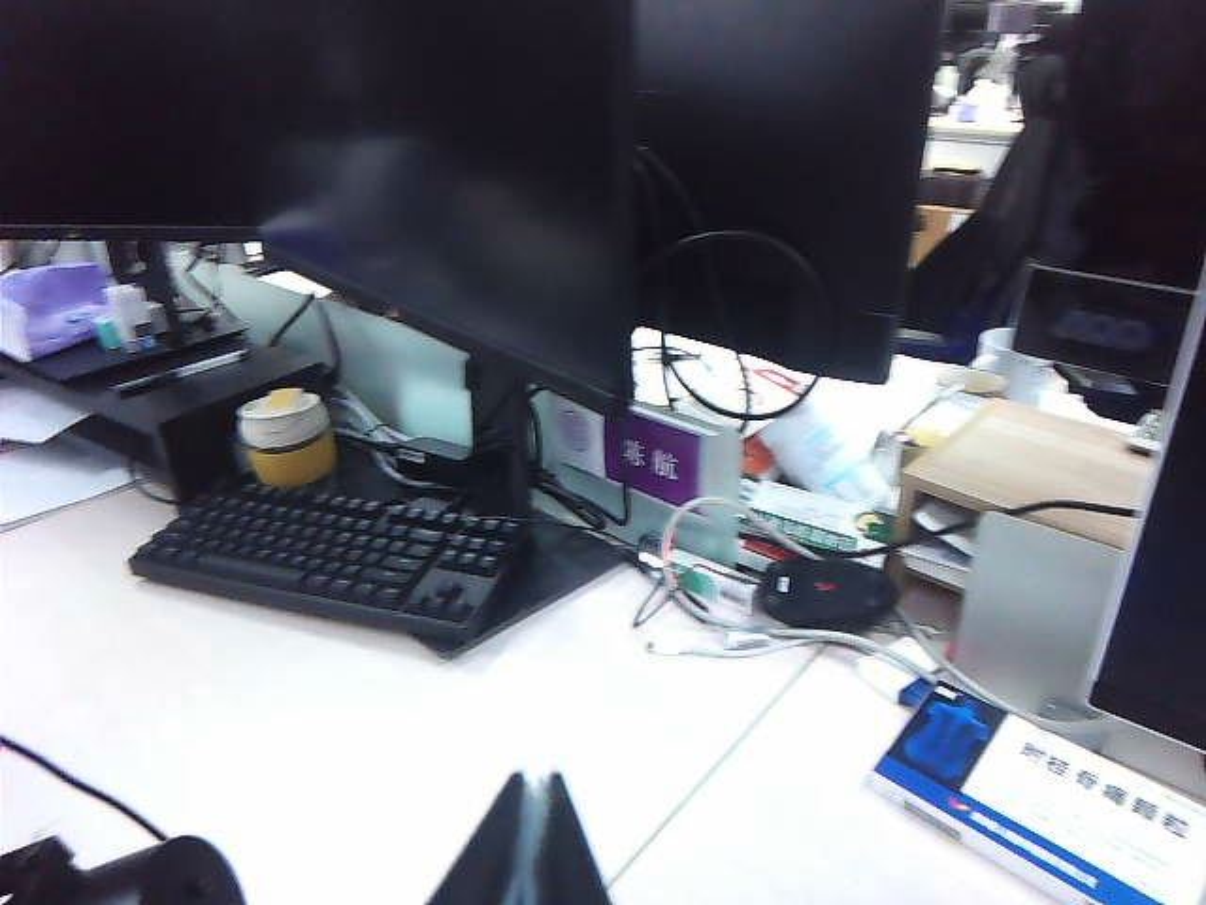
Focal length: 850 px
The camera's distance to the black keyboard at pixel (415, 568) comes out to 75 cm.
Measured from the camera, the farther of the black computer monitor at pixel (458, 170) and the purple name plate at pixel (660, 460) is the purple name plate.
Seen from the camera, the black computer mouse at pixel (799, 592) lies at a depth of 73 cm.
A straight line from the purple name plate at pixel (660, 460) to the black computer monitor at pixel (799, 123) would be 30 cm long.
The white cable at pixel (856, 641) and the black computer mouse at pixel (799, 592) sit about 6 cm from each other.
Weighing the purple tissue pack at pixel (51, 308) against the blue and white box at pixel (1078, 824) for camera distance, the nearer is the blue and white box.
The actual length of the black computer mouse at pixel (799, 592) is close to 11 cm.
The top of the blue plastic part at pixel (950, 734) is 4 cm above the table.
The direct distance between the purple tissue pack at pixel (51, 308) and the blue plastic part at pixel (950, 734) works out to 103 cm.
